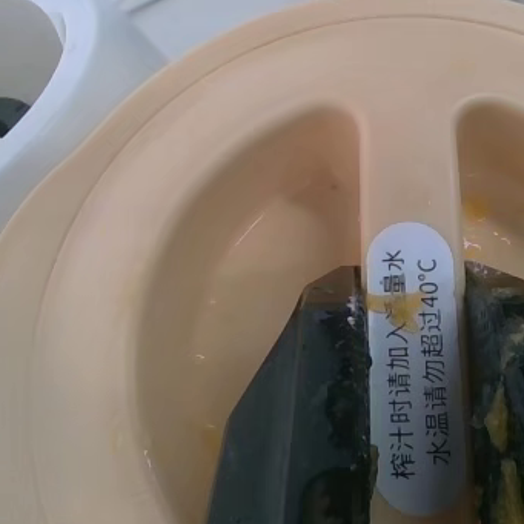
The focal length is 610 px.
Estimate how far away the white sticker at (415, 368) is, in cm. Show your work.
Real size ≈ 4.1 cm
Endpoints: (410, 223), (421, 514)
Apparent size = √((421 − 410)² + (514 − 223)²) = 291 px
Depth = focal length × real size ÷ apparent size = 610 × 4.1 ÷ 291 = 8.6 cm
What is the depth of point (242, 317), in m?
0.11
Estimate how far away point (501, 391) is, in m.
0.07
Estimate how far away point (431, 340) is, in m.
0.08
